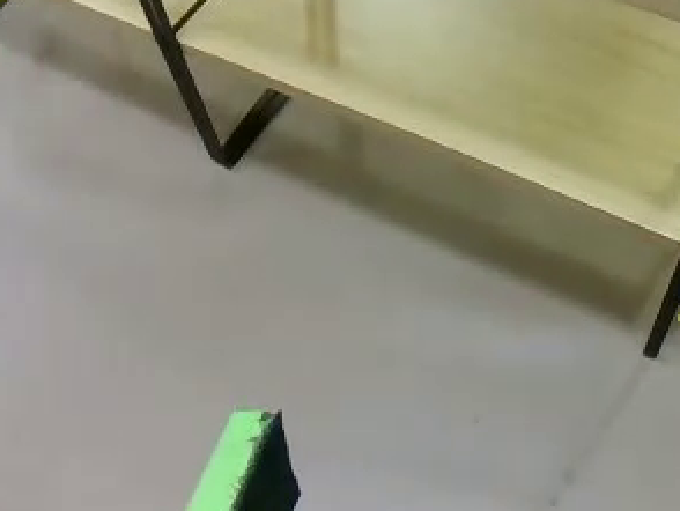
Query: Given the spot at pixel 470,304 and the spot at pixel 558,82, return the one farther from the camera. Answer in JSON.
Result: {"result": "spot at pixel 470,304"}
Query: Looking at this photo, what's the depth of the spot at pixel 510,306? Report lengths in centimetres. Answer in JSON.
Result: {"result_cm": 63.3}
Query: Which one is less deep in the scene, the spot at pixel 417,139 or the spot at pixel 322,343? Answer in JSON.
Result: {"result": "spot at pixel 417,139"}
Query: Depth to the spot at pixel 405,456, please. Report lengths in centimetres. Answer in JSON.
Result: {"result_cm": 58.2}
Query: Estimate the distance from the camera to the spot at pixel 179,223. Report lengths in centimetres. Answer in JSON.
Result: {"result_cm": 72.5}
